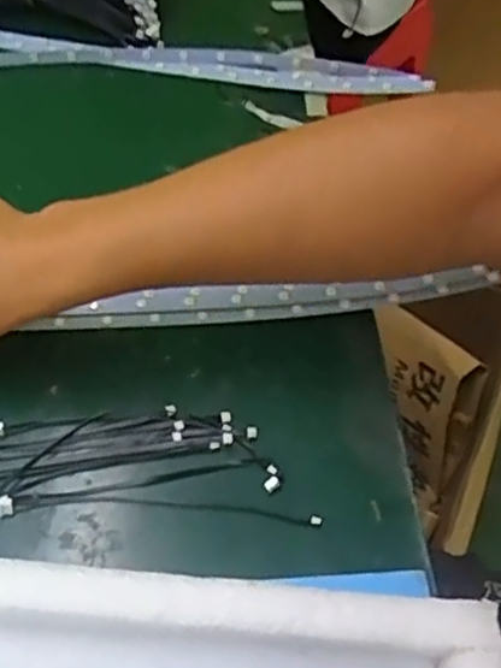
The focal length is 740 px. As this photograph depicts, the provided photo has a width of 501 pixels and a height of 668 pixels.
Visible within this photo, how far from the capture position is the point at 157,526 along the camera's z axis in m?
0.360

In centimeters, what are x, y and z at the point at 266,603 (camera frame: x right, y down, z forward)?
(0.7, 11.2, 29.7)

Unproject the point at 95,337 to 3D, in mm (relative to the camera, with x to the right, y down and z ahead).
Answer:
(-90, 2, 429)

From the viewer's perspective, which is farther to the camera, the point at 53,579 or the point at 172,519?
the point at 172,519

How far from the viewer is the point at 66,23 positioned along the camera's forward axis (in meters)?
0.605

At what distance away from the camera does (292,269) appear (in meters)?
0.376

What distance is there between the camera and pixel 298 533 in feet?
1.184

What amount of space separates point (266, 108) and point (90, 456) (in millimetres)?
303

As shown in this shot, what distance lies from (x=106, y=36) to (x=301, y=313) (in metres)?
0.301

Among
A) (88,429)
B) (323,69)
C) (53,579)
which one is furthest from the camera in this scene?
(323,69)

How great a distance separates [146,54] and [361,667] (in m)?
0.472

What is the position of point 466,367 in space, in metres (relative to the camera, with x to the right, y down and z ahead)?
(0.284, 0.048, 1.009)

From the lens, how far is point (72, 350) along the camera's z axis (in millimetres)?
420

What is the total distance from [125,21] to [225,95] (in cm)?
10.0

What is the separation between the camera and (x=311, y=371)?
41.6 centimetres

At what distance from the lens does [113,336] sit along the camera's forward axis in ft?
1.411

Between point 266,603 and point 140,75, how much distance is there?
1.414 ft

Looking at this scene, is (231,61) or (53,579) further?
(231,61)

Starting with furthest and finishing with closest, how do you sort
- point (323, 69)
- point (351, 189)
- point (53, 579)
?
point (323, 69) > point (351, 189) > point (53, 579)

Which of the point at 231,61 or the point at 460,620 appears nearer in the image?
the point at 460,620

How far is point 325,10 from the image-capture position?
981mm

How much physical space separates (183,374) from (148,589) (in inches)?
5.72

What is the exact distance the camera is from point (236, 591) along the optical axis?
0.975 ft
